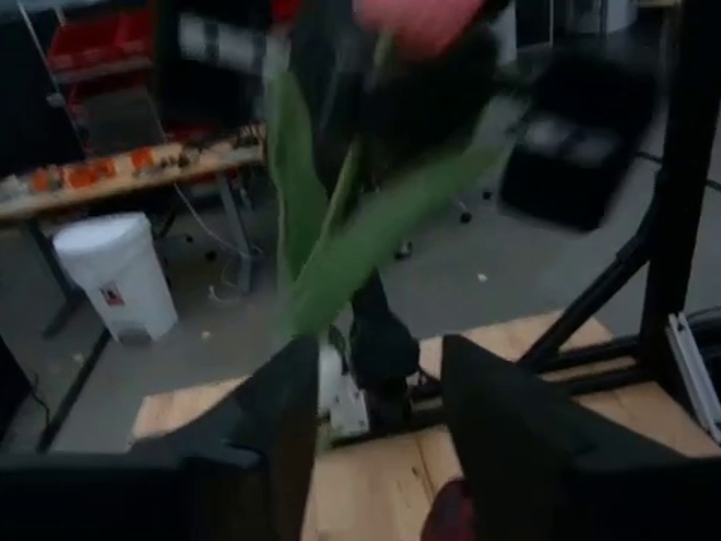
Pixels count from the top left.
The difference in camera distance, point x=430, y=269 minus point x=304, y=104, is 2.51 m.
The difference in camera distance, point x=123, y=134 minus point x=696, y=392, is 2.49 m.
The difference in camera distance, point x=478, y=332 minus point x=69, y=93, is -2.62 m.
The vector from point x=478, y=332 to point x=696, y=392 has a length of 0.31 m.
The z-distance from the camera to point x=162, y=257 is 3.38 m.
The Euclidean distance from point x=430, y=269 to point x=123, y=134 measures 2.15 m.
